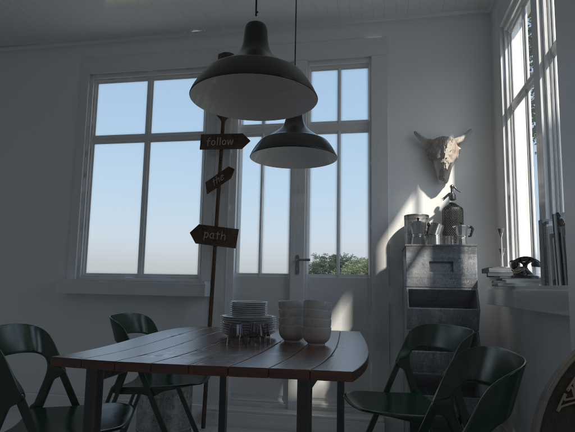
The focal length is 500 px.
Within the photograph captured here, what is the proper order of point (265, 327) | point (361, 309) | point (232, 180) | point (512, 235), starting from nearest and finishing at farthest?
point (512, 235), point (361, 309), point (232, 180), point (265, 327)

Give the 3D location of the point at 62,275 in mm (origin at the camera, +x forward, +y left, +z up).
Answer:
(4892, 2210, -493)

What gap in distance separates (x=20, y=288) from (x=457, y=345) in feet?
13.9

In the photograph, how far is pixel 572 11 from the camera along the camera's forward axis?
208cm

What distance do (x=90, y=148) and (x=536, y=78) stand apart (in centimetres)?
406

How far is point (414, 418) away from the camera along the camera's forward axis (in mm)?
2451

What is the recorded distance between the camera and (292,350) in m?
2.17

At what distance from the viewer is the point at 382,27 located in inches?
181

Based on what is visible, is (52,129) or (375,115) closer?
(375,115)

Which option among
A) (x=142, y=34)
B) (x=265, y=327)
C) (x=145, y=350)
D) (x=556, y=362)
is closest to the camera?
(x=145, y=350)

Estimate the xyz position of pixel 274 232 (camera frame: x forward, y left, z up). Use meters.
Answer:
(4.61, 0.12, -0.07)

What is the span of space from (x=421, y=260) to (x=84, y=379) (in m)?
3.32

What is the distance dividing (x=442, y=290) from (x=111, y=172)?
3.36m

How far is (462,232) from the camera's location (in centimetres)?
382

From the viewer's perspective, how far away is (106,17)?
15.4 ft

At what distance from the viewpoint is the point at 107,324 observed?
15.6 ft

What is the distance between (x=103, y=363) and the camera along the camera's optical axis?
175cm

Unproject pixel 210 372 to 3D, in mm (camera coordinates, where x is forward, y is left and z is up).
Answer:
(1664, 258, -491)

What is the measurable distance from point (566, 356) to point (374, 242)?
1.93 meters

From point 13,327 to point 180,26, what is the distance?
3.42 metres

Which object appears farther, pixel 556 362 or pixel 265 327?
pixel 265 327

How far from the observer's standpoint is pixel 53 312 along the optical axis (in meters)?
4.86

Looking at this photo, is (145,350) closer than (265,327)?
Yes
